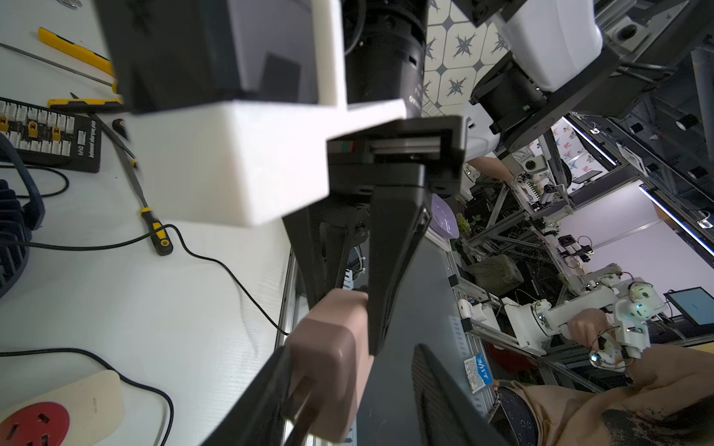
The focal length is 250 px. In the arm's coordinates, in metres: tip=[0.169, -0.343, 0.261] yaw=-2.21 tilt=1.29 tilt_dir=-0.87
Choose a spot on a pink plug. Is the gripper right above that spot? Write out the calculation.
Pink plug: pixel (328, 359)
Spot straight below the gripper: (352, 359)
Error right in the image: about -0.012 m
Error up in the image: about -0.003 m
Image right, in the arm's axes = (cos(yaw), sin(yaw)) = (cos(-2.21), sin(-2.21)) = (-0.597, -0.803)
Image up, in the arm's axes = (-sin(yaw), cos(yaw)) = (0.803, -0.597)
Move = error right * image right + error up * image up = -0.012 * (-0.597, -0.803) + (-0.003) * (0.803, -0.597) = (0.005, 0.011) m
Goal = tip + move = (0.169, -0.343) + (0.005, 0.011) = (0.174, -0.332) m
Length of the move = sqrt(0.005^2 + 0.011^2) = 0.012 m
Lined up (within 0.02 m)? 0.012 < 0.02, so yes
